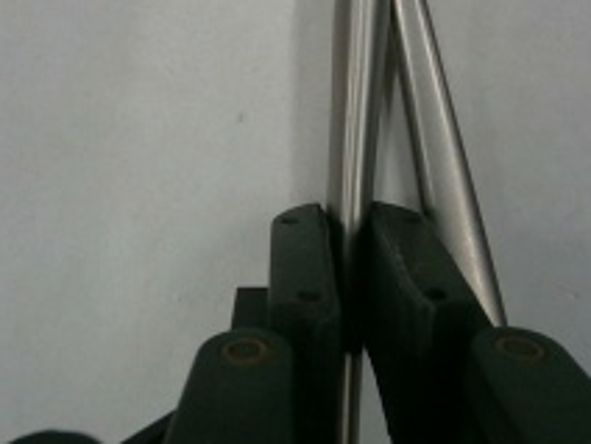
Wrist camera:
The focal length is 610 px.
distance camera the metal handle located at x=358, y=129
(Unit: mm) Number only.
93

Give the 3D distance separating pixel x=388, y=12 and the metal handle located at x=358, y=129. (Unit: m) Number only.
0.02

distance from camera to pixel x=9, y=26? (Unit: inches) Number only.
4

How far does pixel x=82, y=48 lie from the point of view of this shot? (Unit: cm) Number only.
11

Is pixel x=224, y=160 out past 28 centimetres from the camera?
No.

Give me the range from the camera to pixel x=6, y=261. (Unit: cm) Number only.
11

